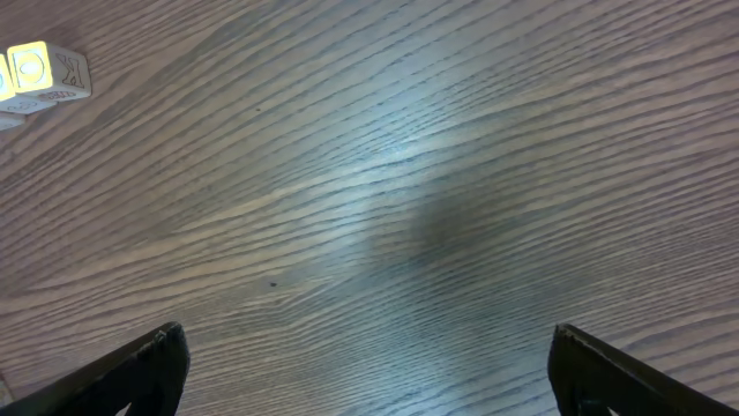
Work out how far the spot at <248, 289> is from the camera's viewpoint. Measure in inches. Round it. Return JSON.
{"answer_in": 11}
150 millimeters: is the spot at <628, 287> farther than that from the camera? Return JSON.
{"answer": true}
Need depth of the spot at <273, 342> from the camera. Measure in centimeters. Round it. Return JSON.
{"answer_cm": 27}
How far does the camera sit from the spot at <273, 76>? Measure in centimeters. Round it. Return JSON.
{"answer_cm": 25}
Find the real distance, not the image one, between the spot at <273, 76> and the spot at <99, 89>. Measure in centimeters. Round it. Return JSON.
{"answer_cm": 13}
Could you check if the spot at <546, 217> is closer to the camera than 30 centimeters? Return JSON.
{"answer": true}
